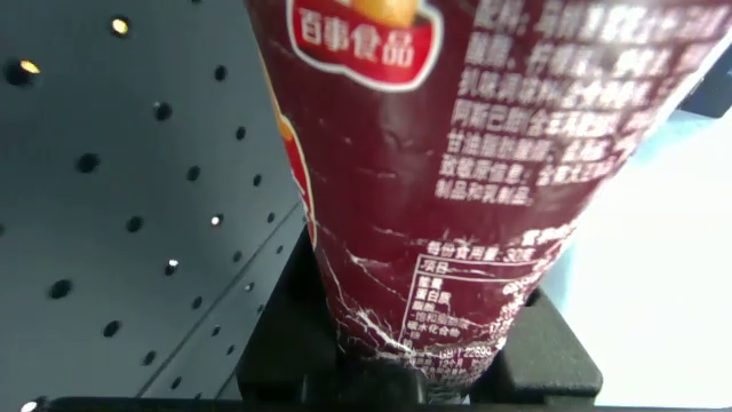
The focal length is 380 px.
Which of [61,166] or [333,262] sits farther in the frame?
[61,166]

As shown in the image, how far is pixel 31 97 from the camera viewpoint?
8.1 centimetres

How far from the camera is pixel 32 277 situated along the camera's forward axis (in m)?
0.094

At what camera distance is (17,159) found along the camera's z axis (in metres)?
0.083

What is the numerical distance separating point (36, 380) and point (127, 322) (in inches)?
1.04

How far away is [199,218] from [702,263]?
0.310 m

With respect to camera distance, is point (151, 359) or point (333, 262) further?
point (151, 359)

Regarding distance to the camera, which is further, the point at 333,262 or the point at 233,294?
the point at 233,294

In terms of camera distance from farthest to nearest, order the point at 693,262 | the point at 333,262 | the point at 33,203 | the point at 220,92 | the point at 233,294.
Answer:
the point at 693,262 > the point at 233,294 > the point at 220,92 > the point at 33,203 > the point at 333,262

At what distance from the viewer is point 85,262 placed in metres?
0.105

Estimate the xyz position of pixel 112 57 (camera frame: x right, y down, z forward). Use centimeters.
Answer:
(-6.3, -3.8, 9.3)

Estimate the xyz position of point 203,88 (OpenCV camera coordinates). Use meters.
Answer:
(-0.052, -0.040, 0.121)

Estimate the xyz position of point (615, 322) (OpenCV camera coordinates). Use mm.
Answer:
(150, 66, 221)

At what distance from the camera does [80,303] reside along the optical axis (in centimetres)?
10.8

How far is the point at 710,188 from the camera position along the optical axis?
0.988 ft

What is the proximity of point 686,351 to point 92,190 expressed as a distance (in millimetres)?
288

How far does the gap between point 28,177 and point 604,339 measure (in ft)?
0.865

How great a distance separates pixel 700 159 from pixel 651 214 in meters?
0.103

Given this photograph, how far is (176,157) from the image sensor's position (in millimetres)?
121

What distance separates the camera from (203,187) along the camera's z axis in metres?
0.136

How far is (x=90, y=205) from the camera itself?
10.1 cm

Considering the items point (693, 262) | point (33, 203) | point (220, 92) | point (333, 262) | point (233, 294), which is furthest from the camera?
point (693, 262)

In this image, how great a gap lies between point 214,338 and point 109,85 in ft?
0.393
